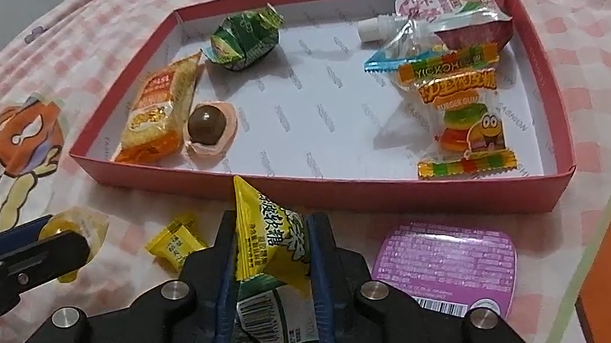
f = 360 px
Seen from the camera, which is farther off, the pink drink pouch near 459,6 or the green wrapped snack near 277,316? pink drink pouch
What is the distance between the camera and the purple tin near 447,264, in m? 0.119
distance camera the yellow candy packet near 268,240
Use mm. 105
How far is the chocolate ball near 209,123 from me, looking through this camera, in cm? 21.3
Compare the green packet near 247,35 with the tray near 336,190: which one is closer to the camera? tray
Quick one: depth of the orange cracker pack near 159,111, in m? 0.223
